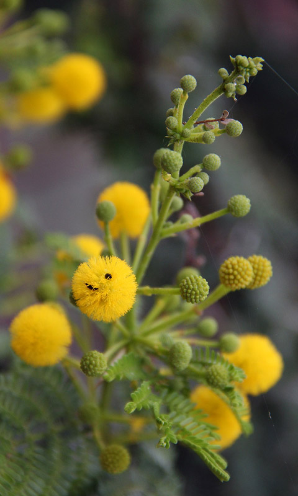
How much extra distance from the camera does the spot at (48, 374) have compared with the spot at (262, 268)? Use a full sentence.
The depth of the spot at (48, 374) exceeds that of the spot at (262, 268) by 25 mm.
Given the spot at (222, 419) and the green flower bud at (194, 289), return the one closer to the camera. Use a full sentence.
Of the spot at (222, 419) and the green flower bud at (194, 289), the one in front from the camera's view is the green flower bud at (194, 289).
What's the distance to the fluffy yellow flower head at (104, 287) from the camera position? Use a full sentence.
The camera sees the fluffy yellow flower head at (104, 287) at a depth of 119 mm.
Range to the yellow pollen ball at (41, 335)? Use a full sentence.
The range from the camera to the yellow pollen ball at (41, 335) is 136 mm.
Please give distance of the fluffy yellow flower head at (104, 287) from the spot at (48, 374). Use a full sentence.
The direct distance between the fluffy yellow flower head at (104, 287) and the spot at (48, 374) works out to 48 mm.
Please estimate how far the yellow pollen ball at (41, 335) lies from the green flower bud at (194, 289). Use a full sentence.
The straight-line distance between the yellow pollen ball at (41, 335) and the green flower bud at (194, 289) is 33 mm.
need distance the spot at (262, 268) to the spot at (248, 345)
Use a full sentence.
The 3D distance between the spot at (262, 268) and the spot at (248, 345) comes to 27 mm.
